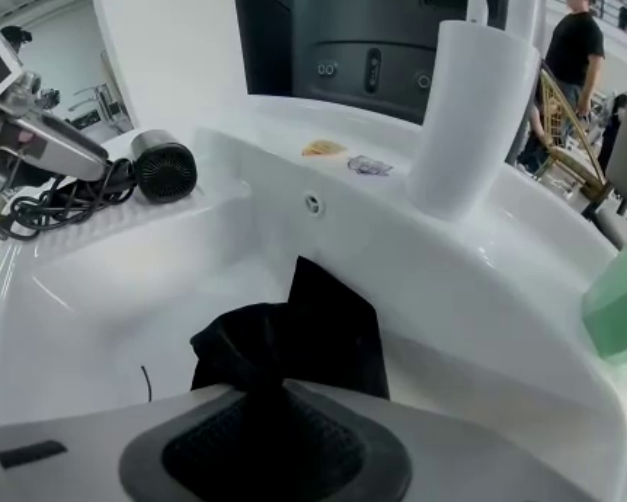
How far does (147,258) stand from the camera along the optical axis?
0.644 ft

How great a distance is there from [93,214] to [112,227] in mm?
58

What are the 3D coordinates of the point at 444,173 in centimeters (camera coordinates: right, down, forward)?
(7.9, -4.6, 12.5)

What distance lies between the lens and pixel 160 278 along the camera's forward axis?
0.211 m

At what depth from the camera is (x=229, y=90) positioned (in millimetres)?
380

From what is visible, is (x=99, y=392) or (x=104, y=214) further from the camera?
(x=104, y=214)

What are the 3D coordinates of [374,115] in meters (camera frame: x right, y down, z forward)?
(0.068, -0.142, 0.217)

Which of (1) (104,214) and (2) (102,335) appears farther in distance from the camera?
(1) (104,214)

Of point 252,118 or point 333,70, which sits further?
point 333,70

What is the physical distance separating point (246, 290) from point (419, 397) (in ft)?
0.724

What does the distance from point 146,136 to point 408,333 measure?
0.351 metres

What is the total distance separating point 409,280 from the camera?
0.158 m

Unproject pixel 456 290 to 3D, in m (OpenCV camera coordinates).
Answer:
(0.093, 0.023, 0.133)

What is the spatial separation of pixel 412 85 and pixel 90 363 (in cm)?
64.2

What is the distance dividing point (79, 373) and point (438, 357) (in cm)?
36.0

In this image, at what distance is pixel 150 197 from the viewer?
19.9cm

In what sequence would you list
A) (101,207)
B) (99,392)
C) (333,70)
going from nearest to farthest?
1. (99,392)
2. (101,207)
3. (333,70)

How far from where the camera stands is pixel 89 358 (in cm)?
15.0

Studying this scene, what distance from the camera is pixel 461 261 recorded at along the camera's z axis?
0.126m

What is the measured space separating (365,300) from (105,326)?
0.936 feet

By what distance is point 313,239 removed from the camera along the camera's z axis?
220mm

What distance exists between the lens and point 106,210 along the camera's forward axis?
0.641 feet

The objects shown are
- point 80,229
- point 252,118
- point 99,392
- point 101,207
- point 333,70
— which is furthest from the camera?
point 333,70
